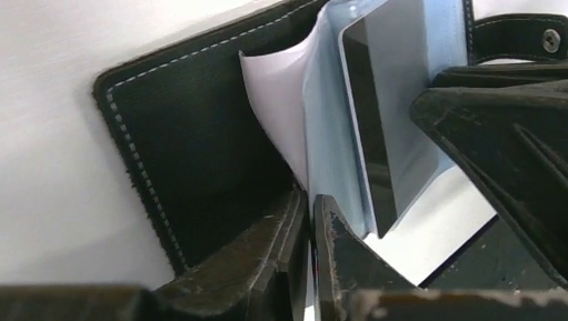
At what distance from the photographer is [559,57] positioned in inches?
7.52

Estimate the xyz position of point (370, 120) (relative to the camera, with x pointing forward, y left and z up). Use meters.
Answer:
(0.167, -0.030, 0.014)

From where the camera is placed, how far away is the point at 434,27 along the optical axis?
0.594 feet

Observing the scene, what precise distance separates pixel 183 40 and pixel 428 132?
9.0cm

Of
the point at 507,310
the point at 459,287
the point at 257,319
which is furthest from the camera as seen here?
the point at 459,287

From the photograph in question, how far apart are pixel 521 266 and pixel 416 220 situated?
0.154 metres

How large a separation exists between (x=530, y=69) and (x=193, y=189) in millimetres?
129

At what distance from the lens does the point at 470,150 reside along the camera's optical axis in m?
0.162

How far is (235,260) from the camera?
91 mm

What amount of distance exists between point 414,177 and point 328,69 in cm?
7.1

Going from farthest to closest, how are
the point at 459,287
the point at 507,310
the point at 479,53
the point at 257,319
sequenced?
the point at 459,287 → the point at 479,53 → the point at 257,319 → the point at 507,310

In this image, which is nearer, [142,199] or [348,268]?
[348,268]

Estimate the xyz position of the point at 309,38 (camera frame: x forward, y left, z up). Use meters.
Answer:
(0.143, -0.008, 0.037)

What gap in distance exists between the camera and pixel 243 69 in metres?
0.140

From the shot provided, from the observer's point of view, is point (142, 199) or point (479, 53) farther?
point (479, 53)

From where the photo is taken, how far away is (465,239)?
0.274 metres

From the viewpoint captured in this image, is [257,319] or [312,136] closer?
[257,319]

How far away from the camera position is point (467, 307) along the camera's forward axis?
3.2cm

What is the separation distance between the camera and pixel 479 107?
155 millimetres

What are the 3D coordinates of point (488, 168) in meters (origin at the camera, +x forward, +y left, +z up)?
(0.161, -0.071, -0.003)

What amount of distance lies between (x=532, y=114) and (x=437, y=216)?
0.108 m

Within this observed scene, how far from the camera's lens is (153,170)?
0.133 m

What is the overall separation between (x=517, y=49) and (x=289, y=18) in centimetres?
11.5
